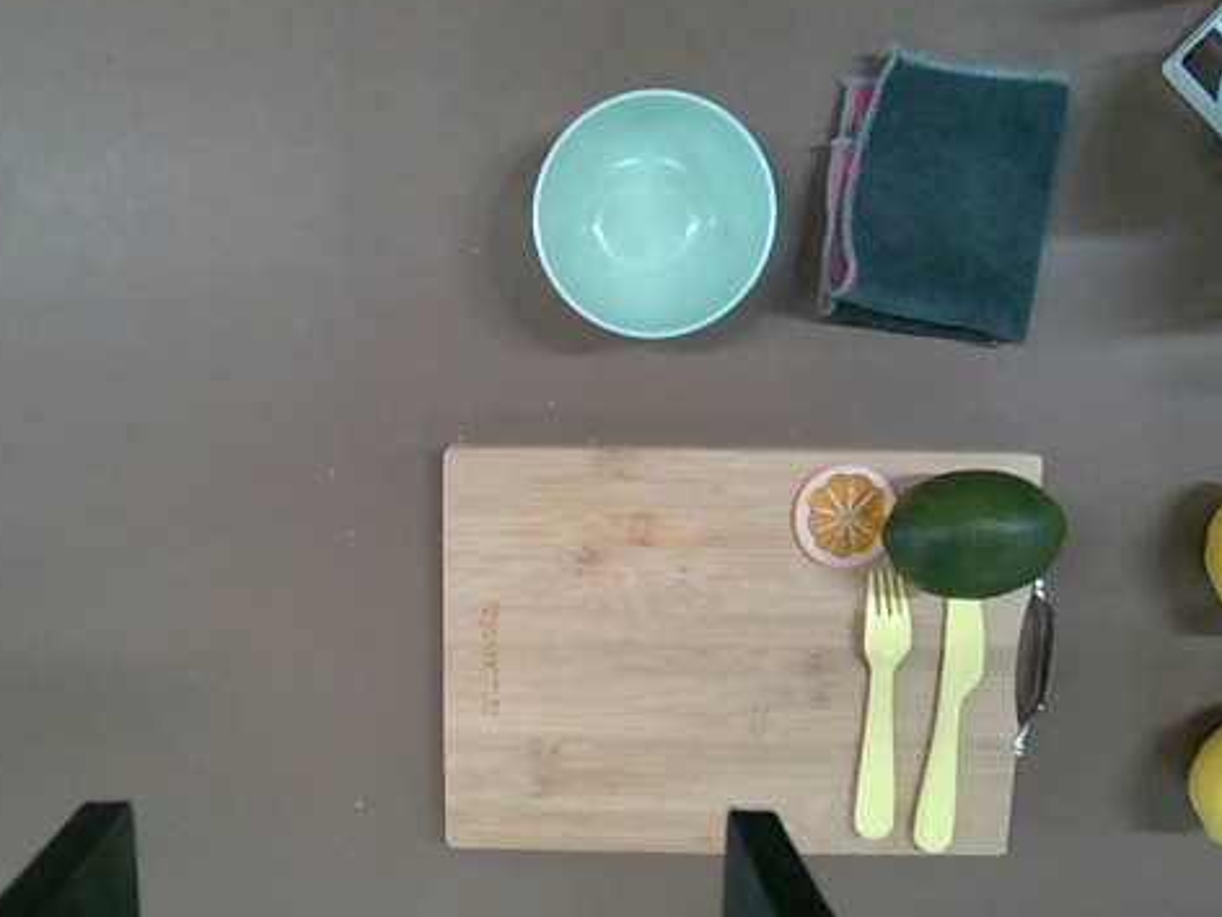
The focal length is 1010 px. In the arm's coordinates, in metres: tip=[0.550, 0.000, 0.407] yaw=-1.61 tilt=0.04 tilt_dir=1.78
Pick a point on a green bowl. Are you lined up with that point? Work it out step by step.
Green bowl: pixel (658, 185)
Where the gripper would land: (510, 485)
Error right in the image ≈ 0.080 m
Error up in the image ≈ 0.161 m
Image right, in the arm's axes = (cos(yaw), sin(yaw)) = (cos(-1.61), sin(-1.61)) = (-0.039, -0.999)
Image up, in the arm's axes = (-sin(yaw), cos(yaw)) = (0.999, -0.039)
Move = error right × image right + error up × image up = 0.080 × (-0.039, -0.999) + 0.161 × (0.999, -0.039) = (0.158, -0.086) m
New position = tip + move = (0.550, 0.000) + (0.158, -0.086) = (0.708, -0.086) m
Length of the move = √(0.158² + (-0.086)²) = 0.180 m
Lined up (within 0.02 m)? 0.180 ≥ 0.02, so no
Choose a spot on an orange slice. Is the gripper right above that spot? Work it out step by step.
Orange slice: pixel (842, 509)
Where the gripper would land: (510, 485)
Error right in the image ≈ 0.182 m
Error up in the image ≈ -0.013 m
Image right, in the arm's axes = (cos(yaw), sin(yaw)) = (cos(-1.61), sin(-1.61)) = (-0.039, -0.999)
Image up, in the arm's axes = (-sin(yaw), cos(yaw)) = (0.999, -0.039)
Move = error right × image right + error up × image up = 0.182 × (-0.039, -0.999) + (-0.013) × (0.999, -0.039) = (-0.020, -0.181) m
New position = tip + move = (0.550, 0.000) + (-0.020, -0.181) = (0.530, -0.181) m
Length of the move = √((-0.020)² + (-0.181)²) = 0.182 m
Lined up (within 0.02 m)? 0.182 ≥ 0.02, so no
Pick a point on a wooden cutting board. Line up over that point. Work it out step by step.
Wooden cutting board: pixel (658, 672)
Where the gripper would land: (510, 485)
Error right in the image ≈ 0.083 m
Error up in the image ≈ -0.108 m
Image right, in the arm's axes = (cos(yaw), sin(yaw)) = (cos(-1.61), sin(-1.61)) = (-0.039, -0.999)
Image up, in the arm's axes = (-sin(yaw), cos(yaw)) = (0.999, -0.039)
Move = error right × image right + error up × image up = 0.083 × (-0.039, -0.999) + (-0.108) × (0.999, -0.039) = (-0.111, -0.079) m
New position = tip + move = (0.550, 0.000) + (-0.111, -0.079) = (0.439, -0.079) m
Length of the move = √((-0.111)² + (-0.079)²) = 0.136 m
Lined up before the move (within 0.02 m)? 0.136 ≥ 0.02, so no
